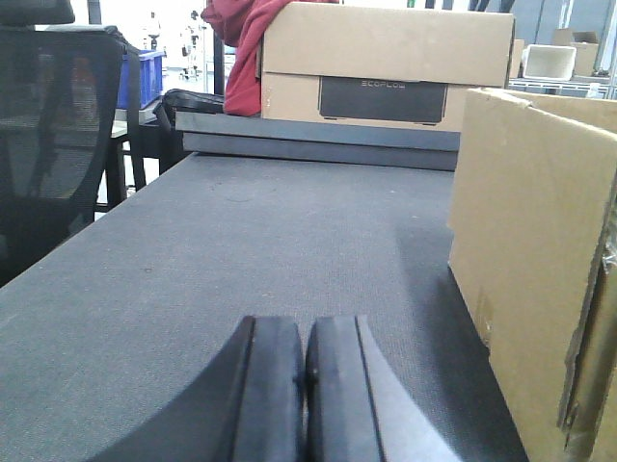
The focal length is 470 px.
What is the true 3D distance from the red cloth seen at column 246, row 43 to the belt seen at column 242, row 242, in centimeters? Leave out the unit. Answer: 51.0
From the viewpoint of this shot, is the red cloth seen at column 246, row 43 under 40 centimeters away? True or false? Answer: false
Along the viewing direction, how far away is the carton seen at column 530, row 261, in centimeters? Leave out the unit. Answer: 29.3
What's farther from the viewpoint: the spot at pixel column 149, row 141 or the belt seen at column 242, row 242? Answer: spot at pixel column 149, row 141
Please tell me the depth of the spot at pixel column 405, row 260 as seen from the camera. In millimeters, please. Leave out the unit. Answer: 555
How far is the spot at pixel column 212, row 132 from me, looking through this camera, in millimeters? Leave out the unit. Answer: 966
